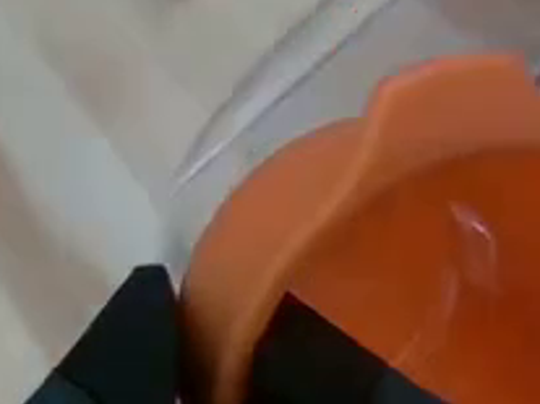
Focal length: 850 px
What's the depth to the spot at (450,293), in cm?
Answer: 13.6
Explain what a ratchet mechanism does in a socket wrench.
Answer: It lets the handle swing back freely while turning the fastener in only one direction.
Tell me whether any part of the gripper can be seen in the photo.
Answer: Yes, its dark fingers.
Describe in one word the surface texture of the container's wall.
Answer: Smooth
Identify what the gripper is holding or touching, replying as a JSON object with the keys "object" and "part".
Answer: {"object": "orange cup or bowl", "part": "rim and side wall"}
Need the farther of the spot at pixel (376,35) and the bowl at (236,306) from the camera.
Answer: spot at pixel (376,35)
